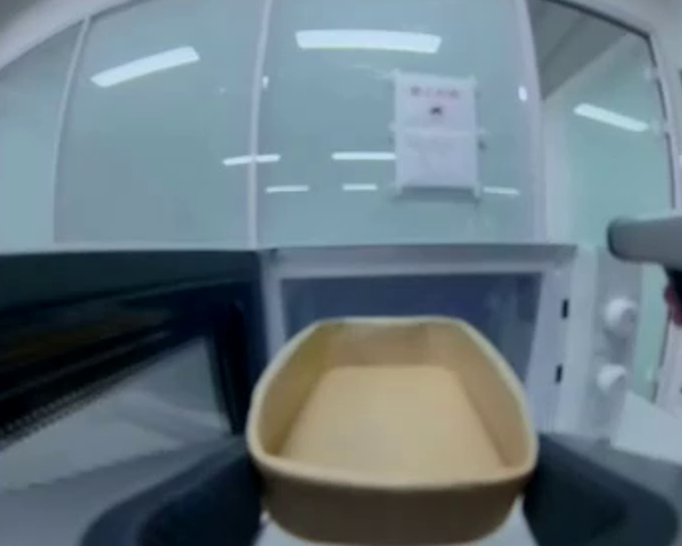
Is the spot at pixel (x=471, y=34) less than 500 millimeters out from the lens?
No
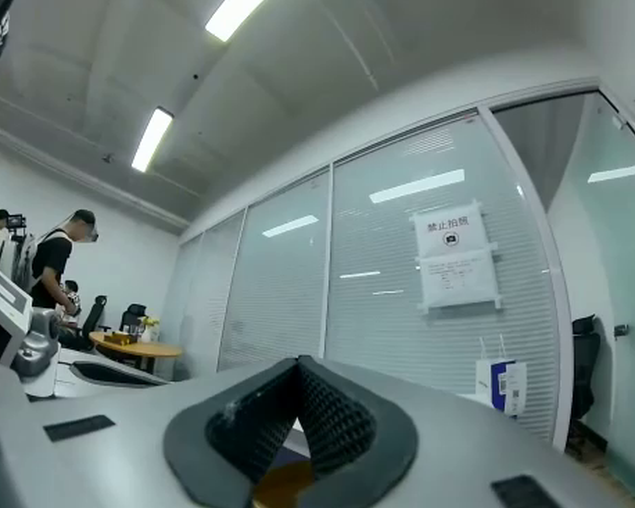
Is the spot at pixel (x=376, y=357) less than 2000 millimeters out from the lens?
Yes
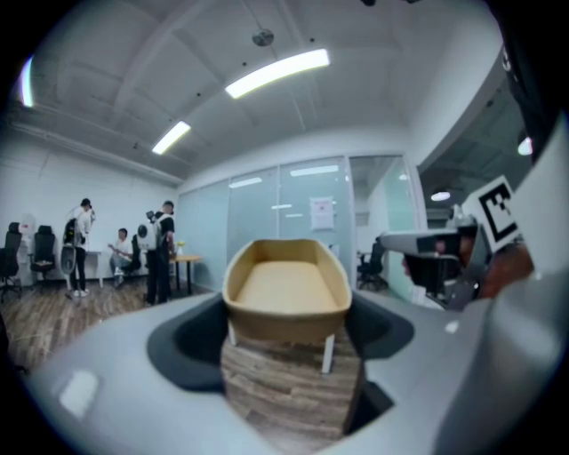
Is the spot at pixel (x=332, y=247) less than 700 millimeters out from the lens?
No
